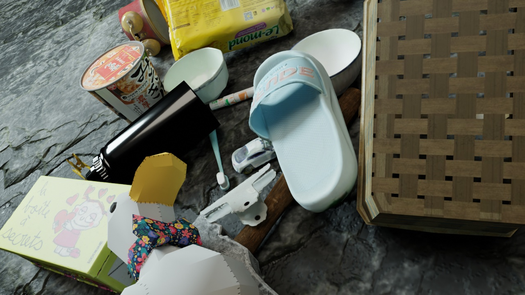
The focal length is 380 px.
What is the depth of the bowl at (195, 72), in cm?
66.0
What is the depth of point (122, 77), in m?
0.603
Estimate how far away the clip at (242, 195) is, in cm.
42.5
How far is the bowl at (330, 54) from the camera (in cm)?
55.1
